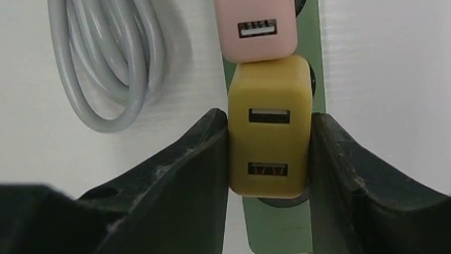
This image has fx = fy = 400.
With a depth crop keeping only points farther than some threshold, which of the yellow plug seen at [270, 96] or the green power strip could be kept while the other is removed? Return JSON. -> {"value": "the green power strip"}
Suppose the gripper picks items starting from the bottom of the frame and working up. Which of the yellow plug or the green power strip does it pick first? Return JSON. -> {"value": "the green power strip"}
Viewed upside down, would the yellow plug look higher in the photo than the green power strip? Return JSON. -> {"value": "no"}
